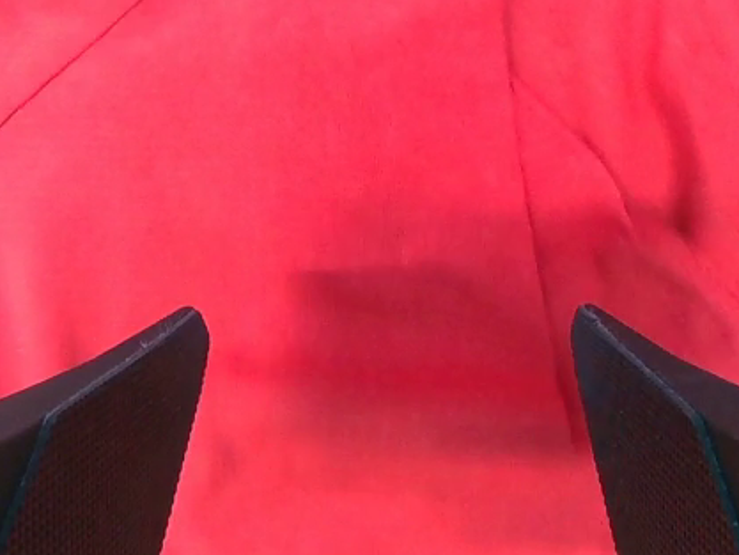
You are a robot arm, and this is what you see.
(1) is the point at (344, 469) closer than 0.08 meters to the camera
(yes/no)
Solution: no
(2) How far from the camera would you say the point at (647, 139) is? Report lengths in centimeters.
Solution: 16.0 centimeters
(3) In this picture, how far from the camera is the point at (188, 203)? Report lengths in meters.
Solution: 0.190 meters
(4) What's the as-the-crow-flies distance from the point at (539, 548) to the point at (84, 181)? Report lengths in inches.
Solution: 6.3 inches
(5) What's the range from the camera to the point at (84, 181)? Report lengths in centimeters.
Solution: 19.6 centimeters
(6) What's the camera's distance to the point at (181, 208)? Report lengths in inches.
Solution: 7.5 inches
